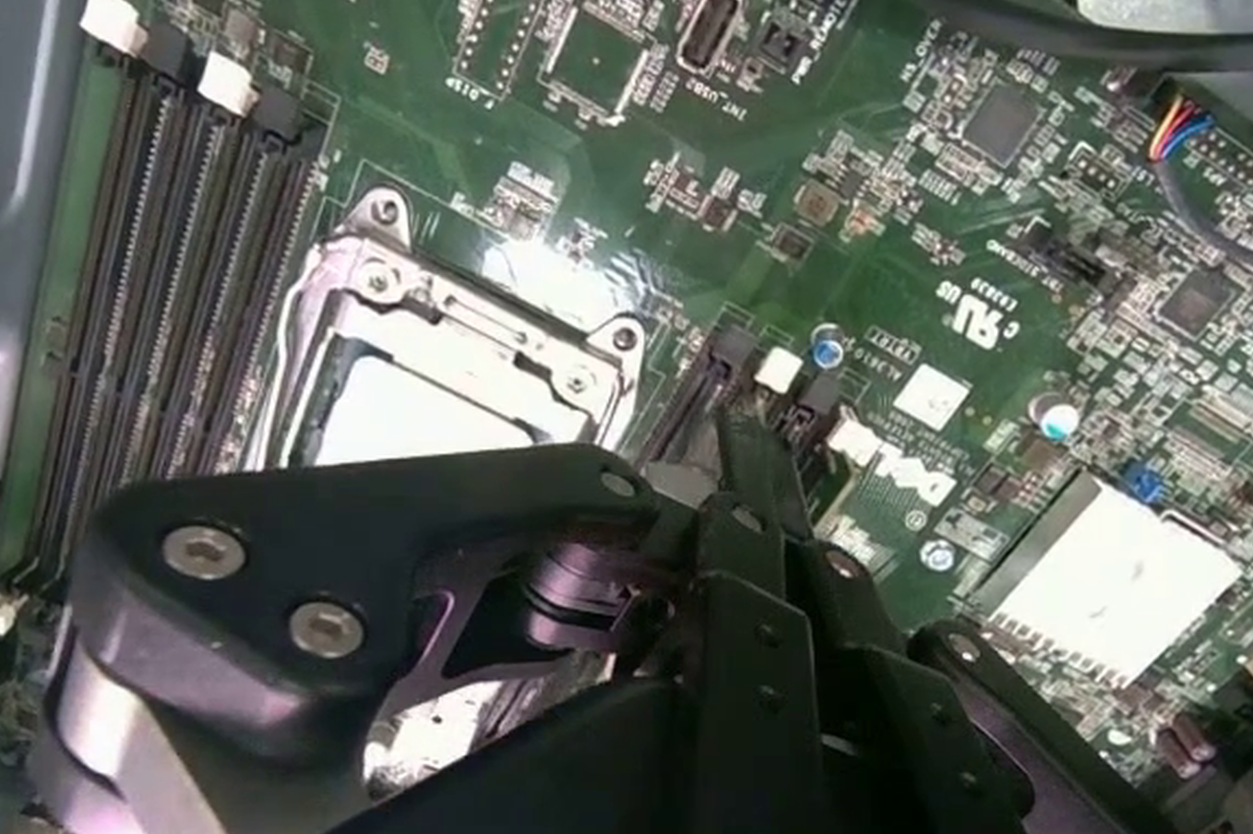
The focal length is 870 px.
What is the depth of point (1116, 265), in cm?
17.9
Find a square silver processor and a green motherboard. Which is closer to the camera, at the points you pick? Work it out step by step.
Square silver processor: at (1107, 581), depth ≈ 20.5 cm
Green motherboard: at (817, 171), depth ≈ 17.3 cm
Compare the depths: 17.3 < 20.5
Closer: green motherboard
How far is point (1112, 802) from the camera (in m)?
0.103
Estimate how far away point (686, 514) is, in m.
0.131
